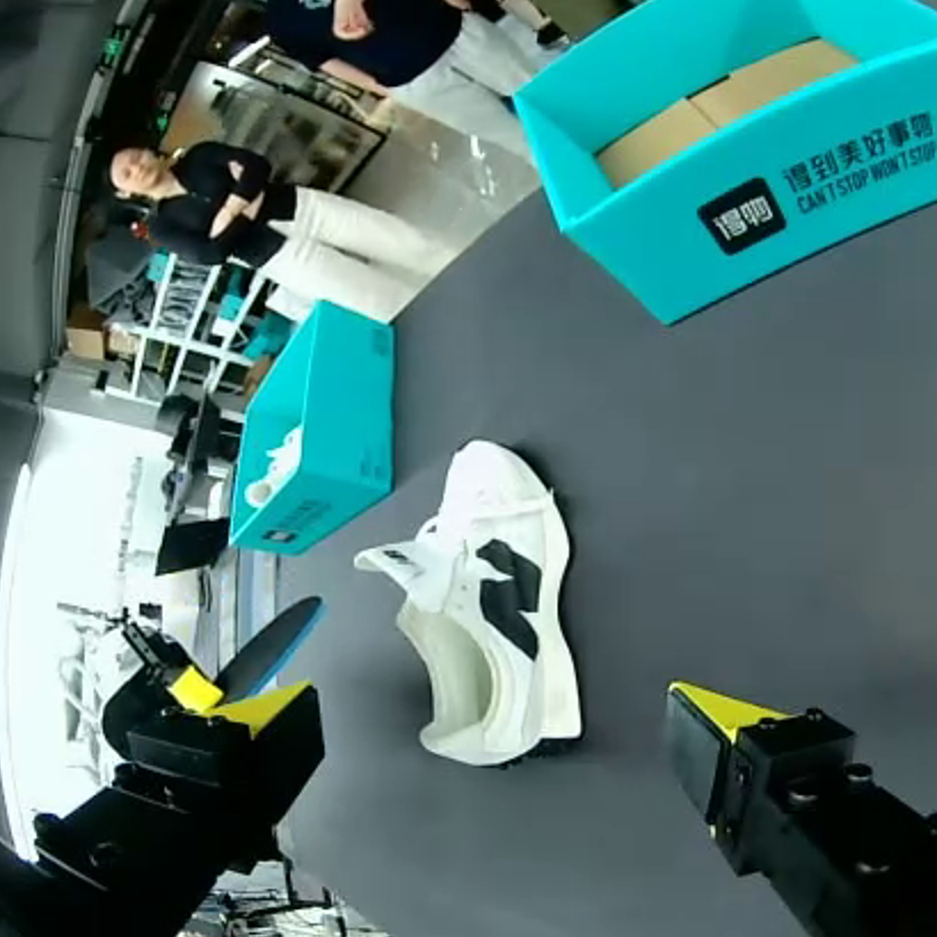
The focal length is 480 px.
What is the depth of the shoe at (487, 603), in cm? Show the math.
Actual size ≈ 13.5 cm
Endpoints: (406, 634), (560, 576)
Size in the image = sqrt((560 - 406)^2 + (634 - 576)^2) = 165 px
Distance from the camera = focal length * actual size / size in the image = 480 * 13.5 / 165 = 39.3 cm
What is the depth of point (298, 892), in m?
1.52
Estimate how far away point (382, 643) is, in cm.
60.2
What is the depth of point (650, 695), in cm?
32.8
